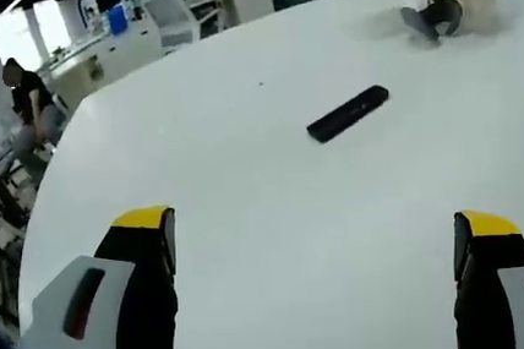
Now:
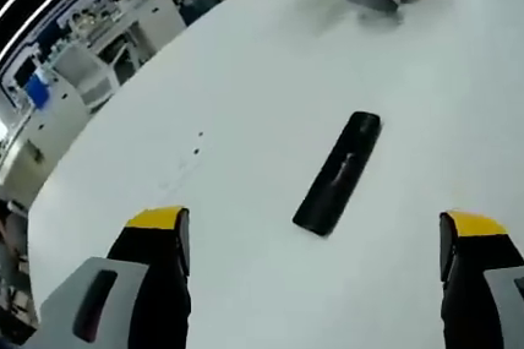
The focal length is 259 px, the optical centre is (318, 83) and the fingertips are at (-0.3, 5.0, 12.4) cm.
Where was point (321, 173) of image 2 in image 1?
[340, 107]
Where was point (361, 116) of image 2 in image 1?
[379, 88]
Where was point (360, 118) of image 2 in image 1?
[378, 88]
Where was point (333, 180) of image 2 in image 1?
[347, 113]
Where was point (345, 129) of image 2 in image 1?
[365, 91]
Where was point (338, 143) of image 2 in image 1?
[358, 97]
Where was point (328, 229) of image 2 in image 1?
[328, 140]
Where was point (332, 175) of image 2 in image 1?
[347, 110]
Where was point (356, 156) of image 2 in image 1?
[366, 106]
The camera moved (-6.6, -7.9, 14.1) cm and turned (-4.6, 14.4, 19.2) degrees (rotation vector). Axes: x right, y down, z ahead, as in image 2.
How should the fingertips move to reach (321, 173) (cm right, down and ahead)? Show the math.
In image 1: (340, 107)
Lens distortion: small
Without the rotation = (340, 107) rotated by (4.6, -14.4, -19.2) degrees = (279, 89)
Parallax in y = 89 − 173 = -84 px
Pixels from centre = 89 − 83 = 6 px
Depth = (focal length × move down − pixels from centre × move ahead) ÷ parallax = (259 × (-7.9) − 6 × 14.1) ÷ (-84) = (-2046.1 − 84.6) ÷ (-84) = -2130.7 ÷ (-84) = 25.4 cm
Right of the camera ≈ 0.3 cm
Down from the camera ≈ 9.2 cm
Offset = (right, down, depth) − fingertips = (0.3, 9.2, 25.4) − (-0.3, 5.0, 12.4) = (0.6, 4.2, 13.0) cm
Is that point where the fingertips would close? no
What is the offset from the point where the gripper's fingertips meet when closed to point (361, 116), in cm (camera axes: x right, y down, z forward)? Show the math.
In image 1: (379, 88)
Lens distortion: small
Without the rotation = (379, 88) rotated by (4.6, -14.4, -19.2) degrees = (309, 58)
Parallax in y = 58 − 116 = -58 px
Pixels from centre = 58 − 83 = -25 px
Depth = (focal length × move down − pixels from centre × move ahead) ÷ parallax = (259 × (-7.9) − (-25) × 14.1) ÷ (-58) = (-2046.1 − (-352.5)) ÷ (-58) = -1693.6 ÷ (-58) = 29.2 cm
Right of the camera ≈ 5.0 cm
Down from the camera ≈ 3.9 cm
Offset = (right, down, depth) − fingertips = (5.0, 3.9, 29.2) − (-0.3, 5.0, 12.4) = (5.3, -1.1, 16.8) cm
Is that point where the fingertips would close? no
